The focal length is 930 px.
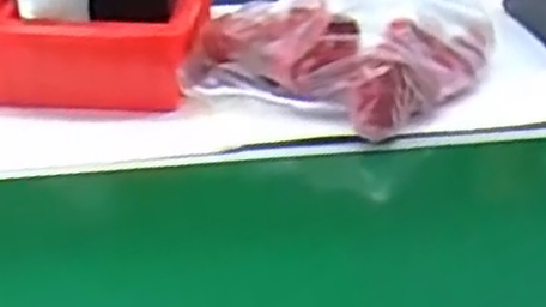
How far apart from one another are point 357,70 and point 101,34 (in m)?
0.256

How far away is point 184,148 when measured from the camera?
85.4 centimetres

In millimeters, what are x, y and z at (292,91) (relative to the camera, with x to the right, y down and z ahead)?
(19, -60, 905)

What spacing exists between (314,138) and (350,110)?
0.043 meters

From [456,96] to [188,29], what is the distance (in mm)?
281

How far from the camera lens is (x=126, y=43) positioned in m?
0.915

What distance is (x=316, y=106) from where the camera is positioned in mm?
874

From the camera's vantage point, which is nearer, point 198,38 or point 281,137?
point 281,137

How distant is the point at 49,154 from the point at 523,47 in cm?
58.2

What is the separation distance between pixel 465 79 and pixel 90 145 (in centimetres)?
37.5

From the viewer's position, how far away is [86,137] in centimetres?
85.0

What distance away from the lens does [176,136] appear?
863mm

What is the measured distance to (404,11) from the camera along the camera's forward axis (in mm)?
887

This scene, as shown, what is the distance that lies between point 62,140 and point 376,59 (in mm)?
294

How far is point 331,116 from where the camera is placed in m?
0.873

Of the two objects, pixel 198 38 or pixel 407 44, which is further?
pixel 198 38

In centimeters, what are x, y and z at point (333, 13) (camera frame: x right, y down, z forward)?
(5.8, -13.5, 89.3)

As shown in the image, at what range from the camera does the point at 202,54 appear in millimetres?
967

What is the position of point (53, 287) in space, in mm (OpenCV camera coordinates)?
(-267, 163, 1142)

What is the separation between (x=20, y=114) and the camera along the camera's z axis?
0.860 metres
